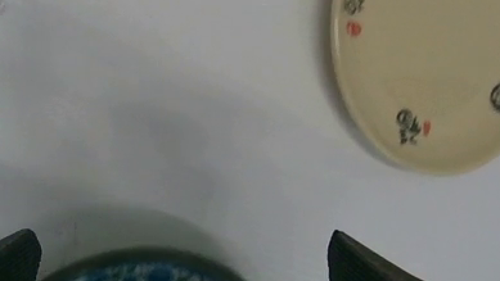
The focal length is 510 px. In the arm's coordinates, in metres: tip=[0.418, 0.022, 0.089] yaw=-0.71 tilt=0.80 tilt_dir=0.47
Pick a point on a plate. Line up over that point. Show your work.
Plate: at (450, 0)
Going straight down, the gripper lands at: (123, 197)
Offset right in the image ≈ 0.171 m
Offset up in the image ≈ 0.094 m
Image right, in the arm's axes = (cos(yaw), sin(yaw)) = (cos(-0.71), sin(-0.71)) = (0.758, -0.652)
Image up, in the arm's axes = (-sin(yaw), cos(yaw)) = (0.652, 0.758)
Move = offset right · image right + offset up · image up = 0.171 · (0.758, -0.652) + 0.094 · (0.652, 0.758) = (0.191, -0.040) m
Target = tip + move = (0.418, 0.022) + (0.191, -0.040) = (0.609, -0.018) m
Distance to move = √(0.191² + (-0.040)²) = 0.195 m
Lined up already (within 0.02 m)? 0.195 ≥ 0.02, so no
